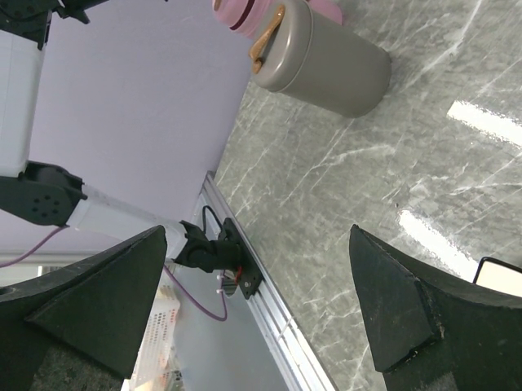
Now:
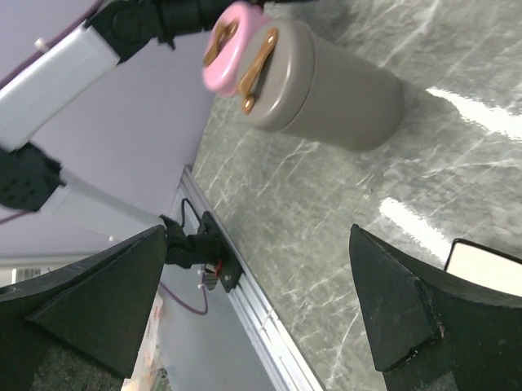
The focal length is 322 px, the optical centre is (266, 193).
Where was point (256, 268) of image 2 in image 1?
[276, 276]
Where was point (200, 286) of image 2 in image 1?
[219, 291]
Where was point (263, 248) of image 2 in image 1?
[284, 257]
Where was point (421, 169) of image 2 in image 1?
[448, 187]
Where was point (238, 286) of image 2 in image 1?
[258, 293]
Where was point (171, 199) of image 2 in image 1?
[192, 204]
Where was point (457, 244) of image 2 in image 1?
[485, 263]
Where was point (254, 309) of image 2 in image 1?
[273, 316]
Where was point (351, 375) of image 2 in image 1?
[372, 388]
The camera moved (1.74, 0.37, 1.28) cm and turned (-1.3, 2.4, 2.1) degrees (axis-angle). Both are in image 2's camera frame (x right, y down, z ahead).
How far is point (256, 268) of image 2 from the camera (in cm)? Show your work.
Match in image 1: (276, 276)
Lens distortion: small
Without the rotation = (276, 276) rotated by (1.3, -2.4, -2.1) degrees = (265, 268)
Parallax in x = 265 - 256 = 9 px, too small to triangulate
Depth ≈ 57.5 cm
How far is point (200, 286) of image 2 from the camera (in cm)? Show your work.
Match in image 1: (219, 291)
Lens distortion: small
Without the rotation = (219, 291) rotated by (1.3, -2.4, -2.1) degrees = (209, 286)
Parallax in x = 209 - 200 = 9 px, too small to triangulate
Depth ≈ 73.1 cm
